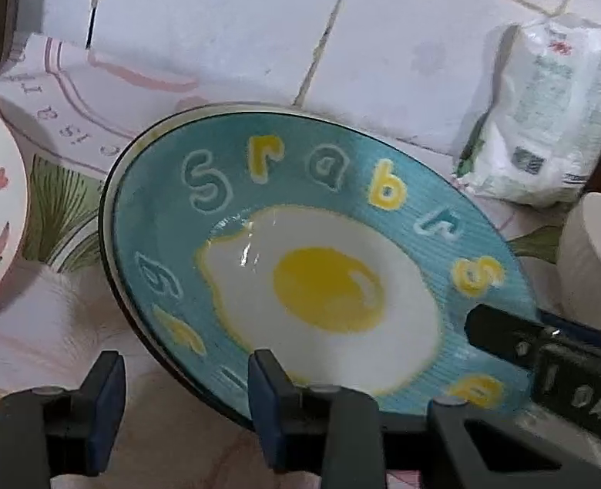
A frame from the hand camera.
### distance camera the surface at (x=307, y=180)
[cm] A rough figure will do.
around 26 centimeters

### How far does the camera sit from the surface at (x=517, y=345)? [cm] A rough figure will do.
around 21 centimeters

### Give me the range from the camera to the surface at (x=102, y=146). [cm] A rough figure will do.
around 29 centimeters

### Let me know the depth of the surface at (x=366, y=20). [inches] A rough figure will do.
around 14 inches

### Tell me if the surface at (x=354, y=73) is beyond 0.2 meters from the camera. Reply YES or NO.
YES

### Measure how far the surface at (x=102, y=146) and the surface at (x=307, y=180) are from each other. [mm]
around 114 millimeters

